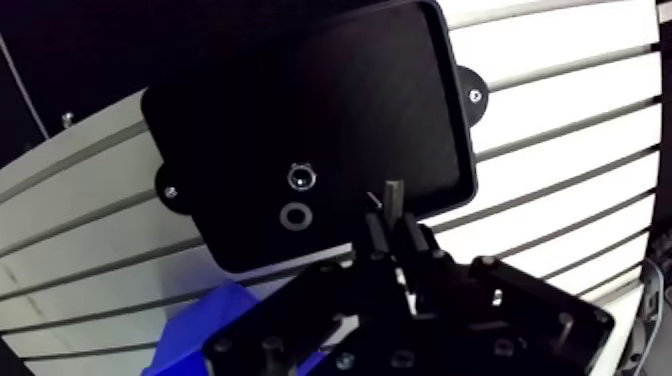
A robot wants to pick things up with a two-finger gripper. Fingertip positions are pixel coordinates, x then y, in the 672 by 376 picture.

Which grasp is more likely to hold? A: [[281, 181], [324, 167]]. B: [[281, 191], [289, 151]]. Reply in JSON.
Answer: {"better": "A", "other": "slips"}

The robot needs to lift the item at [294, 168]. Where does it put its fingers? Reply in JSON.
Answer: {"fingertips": [[280, 153], [322, 193]]}

